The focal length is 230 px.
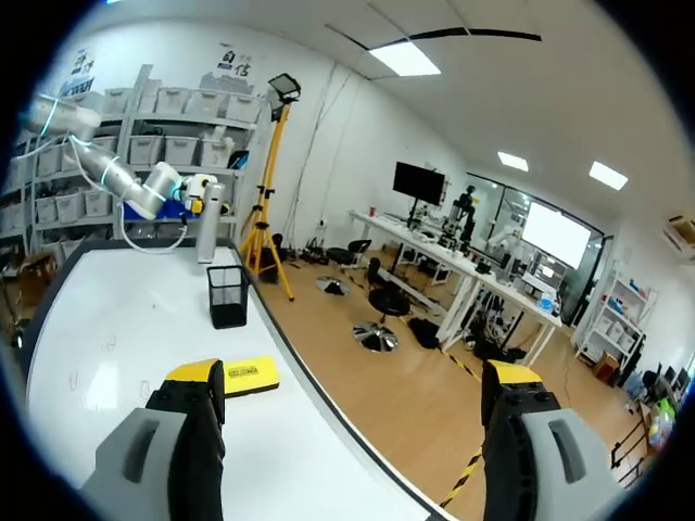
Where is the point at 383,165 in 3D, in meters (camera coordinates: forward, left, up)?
(3.289, -0.469, 1.552)

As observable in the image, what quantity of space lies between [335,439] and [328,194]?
2916 millimetres

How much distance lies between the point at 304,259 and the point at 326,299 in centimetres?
87.9

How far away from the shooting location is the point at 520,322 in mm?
2859

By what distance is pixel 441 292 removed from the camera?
10.158 feet

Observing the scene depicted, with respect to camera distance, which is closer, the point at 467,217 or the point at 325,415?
the point at 325,415

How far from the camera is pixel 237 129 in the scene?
1.70 m

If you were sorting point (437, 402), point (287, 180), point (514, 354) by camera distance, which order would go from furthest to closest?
point (287, 180) > point (514, 354) > point (437, 402)

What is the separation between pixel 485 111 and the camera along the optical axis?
2.19m

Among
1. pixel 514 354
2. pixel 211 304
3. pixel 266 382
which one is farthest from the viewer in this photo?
pixel 514 354

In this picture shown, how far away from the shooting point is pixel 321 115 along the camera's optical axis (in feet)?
7.60

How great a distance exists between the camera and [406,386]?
1.34 metres

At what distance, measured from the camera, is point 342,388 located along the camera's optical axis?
48.49 inches

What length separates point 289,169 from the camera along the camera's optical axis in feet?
7.87

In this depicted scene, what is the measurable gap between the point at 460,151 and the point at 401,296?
14.430ft

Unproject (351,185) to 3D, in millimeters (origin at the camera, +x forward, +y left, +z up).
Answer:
(3067, 32, 1128)

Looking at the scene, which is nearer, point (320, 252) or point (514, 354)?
point (514, 354)

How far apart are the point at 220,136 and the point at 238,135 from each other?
455 millimetres

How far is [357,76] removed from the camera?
2.29 metres

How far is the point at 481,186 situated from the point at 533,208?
400.5cm

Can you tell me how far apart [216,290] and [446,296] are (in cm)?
309.2

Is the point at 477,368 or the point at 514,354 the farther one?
the point at 514,354

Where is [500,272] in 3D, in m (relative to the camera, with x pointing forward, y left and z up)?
(1.786, -1.338, -0.066)
